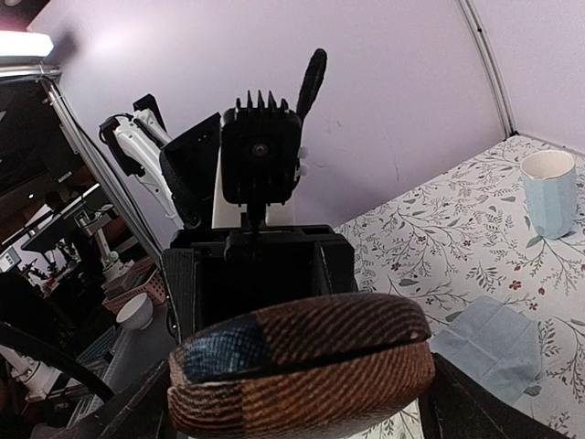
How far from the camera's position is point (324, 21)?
0.604 meters

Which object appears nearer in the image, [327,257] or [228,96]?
[327,257]

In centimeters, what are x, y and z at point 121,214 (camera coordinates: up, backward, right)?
(0.9, -75.9, -46.9)

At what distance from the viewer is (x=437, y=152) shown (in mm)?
737

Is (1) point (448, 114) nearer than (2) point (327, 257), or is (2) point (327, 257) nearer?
(2) point (327, 257)

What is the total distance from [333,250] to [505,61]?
74.8 cm

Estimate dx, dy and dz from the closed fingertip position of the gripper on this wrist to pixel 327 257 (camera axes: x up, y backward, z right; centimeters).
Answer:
(3.1, -7.0, 1.6)

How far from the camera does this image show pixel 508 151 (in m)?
0.597

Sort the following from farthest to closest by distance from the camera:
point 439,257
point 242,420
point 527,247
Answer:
1. point 439,257
2. point 527,247
3. point 242,420

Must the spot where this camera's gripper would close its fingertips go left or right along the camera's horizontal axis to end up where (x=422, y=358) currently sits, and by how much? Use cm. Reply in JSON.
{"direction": "right", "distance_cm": 2.5}

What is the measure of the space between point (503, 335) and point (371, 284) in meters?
0.239

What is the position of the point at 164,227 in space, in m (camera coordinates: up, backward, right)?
(-0.026, -0.791, -0.350)

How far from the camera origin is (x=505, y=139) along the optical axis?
2.314 feet

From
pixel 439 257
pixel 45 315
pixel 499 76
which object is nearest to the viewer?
pixel 439 257

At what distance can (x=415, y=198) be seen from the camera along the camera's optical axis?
0.653 metres

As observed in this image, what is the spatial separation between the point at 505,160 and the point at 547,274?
358 mm

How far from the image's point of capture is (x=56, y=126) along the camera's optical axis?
28.94 inches

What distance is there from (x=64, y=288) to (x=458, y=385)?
13.136ft

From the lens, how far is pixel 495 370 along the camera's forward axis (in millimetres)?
258

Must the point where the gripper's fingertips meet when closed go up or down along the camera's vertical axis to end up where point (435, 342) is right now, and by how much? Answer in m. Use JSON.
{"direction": "down", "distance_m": 0.102}

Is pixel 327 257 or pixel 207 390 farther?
pixel 327 257

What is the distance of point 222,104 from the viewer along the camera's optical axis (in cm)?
67.5

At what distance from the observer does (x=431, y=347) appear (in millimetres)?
334

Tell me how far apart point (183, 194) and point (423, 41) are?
0.684 meters

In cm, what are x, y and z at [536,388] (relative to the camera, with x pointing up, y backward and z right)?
(-17.1, -21.4, 24.2)

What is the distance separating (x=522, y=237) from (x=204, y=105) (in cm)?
69.1

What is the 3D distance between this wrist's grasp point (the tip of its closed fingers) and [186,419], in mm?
53
